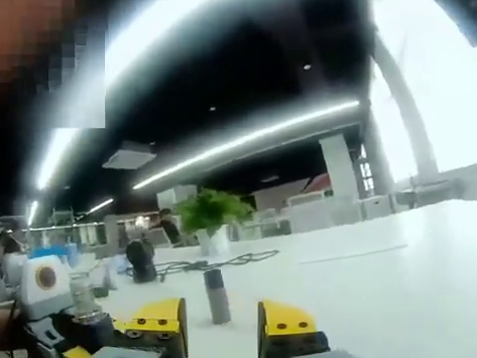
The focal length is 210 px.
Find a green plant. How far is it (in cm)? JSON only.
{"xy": [208, 210], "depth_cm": 92.6}
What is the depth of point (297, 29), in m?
1.704
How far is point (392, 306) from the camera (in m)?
0.178
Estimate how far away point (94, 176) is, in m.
4.208
